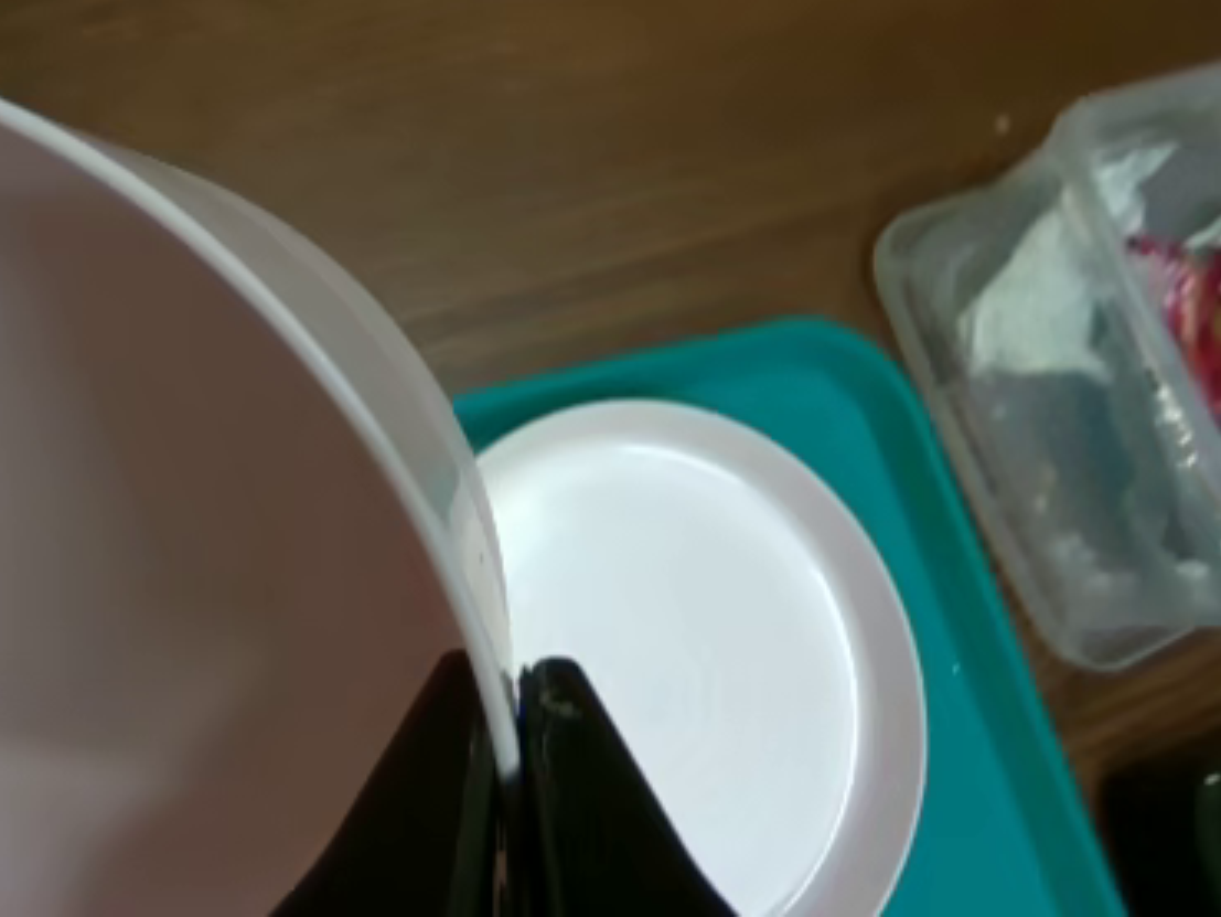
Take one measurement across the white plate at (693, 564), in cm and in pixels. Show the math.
Physical span ≈ 17.9 cm
Opposite edges: (543, 420), (908, 844)
Span in pixels = √((908 - 543)² + (844 - 420)²) = 559 px
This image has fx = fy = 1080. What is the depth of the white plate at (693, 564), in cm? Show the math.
Depth = focal length · physical span / span in pixels = 1080 · 17.9 / 559 = 34.6 cm
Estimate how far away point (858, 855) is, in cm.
34.1
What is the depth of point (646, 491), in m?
0.369
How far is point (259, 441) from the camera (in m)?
0.125
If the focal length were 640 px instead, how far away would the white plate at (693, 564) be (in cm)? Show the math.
Depth = focal length · physical span / span in pixels = 640 · 17.9 / 559 = 20.5 cm
